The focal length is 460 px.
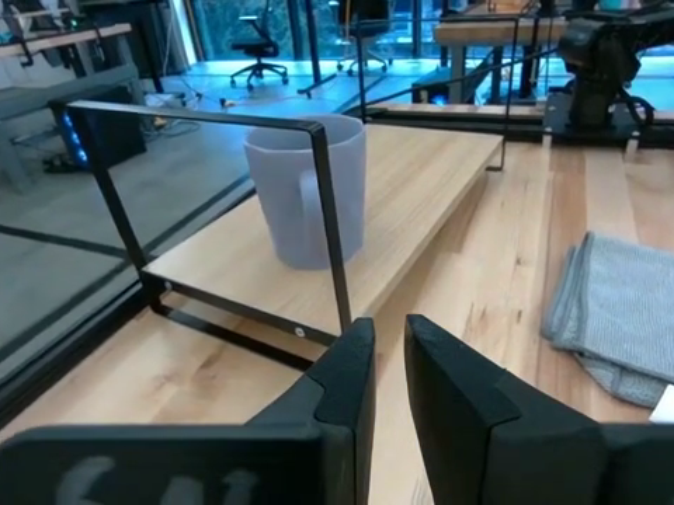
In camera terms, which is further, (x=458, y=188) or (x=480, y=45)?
(x=480, y=45)

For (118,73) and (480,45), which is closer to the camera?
(480,45)

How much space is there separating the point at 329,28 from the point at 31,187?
9.452 feet

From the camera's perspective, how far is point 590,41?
564mm

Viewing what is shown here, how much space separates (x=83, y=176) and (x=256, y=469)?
134.97 inches

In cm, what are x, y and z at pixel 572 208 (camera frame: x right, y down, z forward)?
(25.3, -4.8, 48.3)

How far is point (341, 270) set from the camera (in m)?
0.26

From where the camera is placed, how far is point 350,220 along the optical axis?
338 millimetres

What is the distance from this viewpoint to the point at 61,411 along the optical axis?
311mm

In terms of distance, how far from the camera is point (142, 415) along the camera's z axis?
11.87 inches

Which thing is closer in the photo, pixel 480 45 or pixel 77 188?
pixel 480 45

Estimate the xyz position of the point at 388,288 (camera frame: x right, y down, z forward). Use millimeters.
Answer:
(37, 26, 328)

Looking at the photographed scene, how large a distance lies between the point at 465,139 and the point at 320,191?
1.298 feet

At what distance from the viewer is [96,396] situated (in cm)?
32.0

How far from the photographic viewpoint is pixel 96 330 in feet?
1.20

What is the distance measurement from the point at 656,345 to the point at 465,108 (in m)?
0.58

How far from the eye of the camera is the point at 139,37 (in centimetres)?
359.5

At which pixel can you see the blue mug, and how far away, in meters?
[305,190], 0.294 meters
